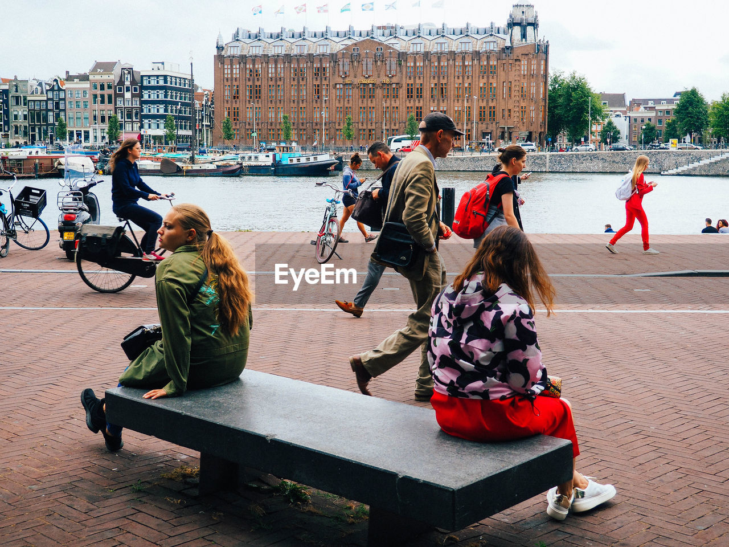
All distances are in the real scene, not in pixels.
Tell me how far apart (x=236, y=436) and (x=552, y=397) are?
120 cm

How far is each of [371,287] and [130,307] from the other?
2.72 metres

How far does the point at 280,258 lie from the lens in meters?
11.7

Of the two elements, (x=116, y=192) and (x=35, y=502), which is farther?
(x=116, y=192)

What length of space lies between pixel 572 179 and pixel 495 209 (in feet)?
207

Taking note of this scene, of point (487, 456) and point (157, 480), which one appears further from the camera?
point (157, 480)

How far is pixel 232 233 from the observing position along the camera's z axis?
51.7 ft

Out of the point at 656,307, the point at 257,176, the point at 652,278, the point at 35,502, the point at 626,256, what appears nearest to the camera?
the point at 35,502

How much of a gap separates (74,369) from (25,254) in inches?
301

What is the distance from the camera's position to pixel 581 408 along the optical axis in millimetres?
4488

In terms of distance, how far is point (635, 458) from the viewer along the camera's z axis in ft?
12.0

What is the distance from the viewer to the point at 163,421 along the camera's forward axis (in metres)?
3.06

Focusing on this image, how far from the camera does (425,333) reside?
175 inches

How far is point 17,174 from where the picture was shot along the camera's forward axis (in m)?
65.7

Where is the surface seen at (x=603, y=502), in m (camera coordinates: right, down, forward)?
(0.98, 0.94, 3.11)

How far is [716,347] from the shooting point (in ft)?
20.2

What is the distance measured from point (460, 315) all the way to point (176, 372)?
123cm

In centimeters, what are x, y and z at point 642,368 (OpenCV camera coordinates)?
(199, 68, 544)

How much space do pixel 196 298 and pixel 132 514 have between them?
2.91ft

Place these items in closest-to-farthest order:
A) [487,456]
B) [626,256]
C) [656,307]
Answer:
[487,456], [656,307], [626,256]

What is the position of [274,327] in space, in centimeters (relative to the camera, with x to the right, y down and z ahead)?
(-82, 50, 693)

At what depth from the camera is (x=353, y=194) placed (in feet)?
41.1
